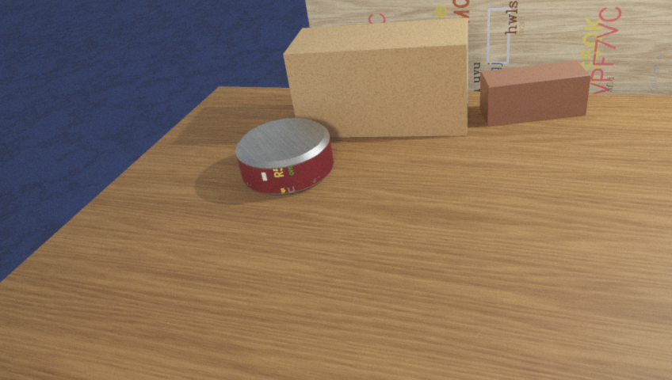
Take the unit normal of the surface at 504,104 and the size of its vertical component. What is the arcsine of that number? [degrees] 0
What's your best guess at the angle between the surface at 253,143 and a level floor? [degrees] 0
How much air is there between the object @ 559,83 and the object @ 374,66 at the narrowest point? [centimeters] 1.2
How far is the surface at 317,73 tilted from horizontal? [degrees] 90
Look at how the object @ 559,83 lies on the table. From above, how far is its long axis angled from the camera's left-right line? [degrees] 0
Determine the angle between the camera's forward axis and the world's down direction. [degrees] 56
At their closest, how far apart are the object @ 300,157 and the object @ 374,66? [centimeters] 1.8
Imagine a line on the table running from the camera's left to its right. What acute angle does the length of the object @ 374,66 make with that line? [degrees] 12
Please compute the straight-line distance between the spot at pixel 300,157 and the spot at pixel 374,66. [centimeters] 11.2
